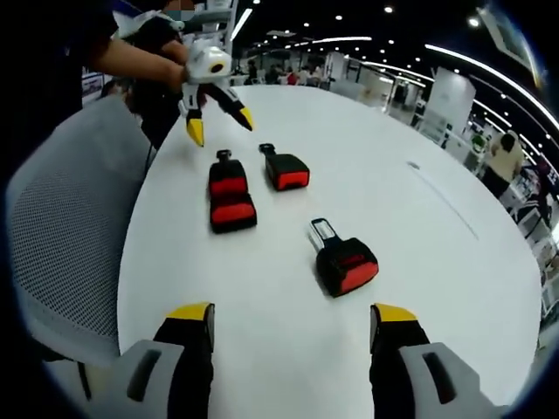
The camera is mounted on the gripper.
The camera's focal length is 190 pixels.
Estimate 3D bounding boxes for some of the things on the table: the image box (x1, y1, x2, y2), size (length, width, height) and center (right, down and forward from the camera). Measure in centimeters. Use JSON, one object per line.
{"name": "black red seatbelt buckle", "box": [311, 218, 379, 297], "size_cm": [9.7, 4.9, 2.9], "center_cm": [5.3, 4.0, 17.9]}

